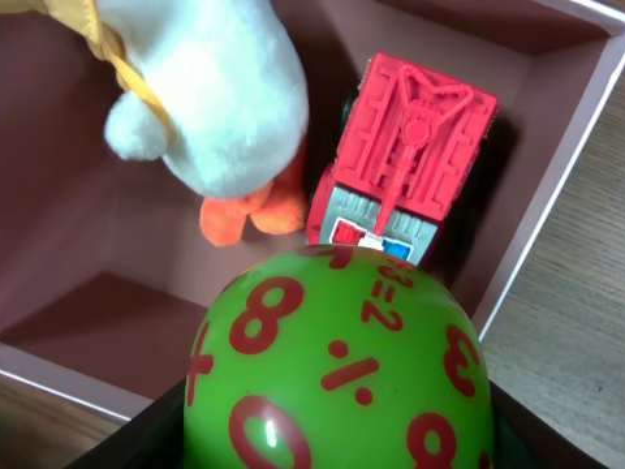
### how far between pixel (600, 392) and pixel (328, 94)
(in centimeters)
22.8 cm.

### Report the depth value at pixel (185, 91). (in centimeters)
14.4 cm.

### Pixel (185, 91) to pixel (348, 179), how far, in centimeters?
6.2 cm.

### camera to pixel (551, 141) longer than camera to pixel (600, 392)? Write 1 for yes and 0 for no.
0

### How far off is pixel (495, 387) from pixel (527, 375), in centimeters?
18.8 cm.

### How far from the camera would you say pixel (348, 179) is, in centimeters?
15.0 cm.

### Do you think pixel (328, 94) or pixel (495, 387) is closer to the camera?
Pixel (495, 387).

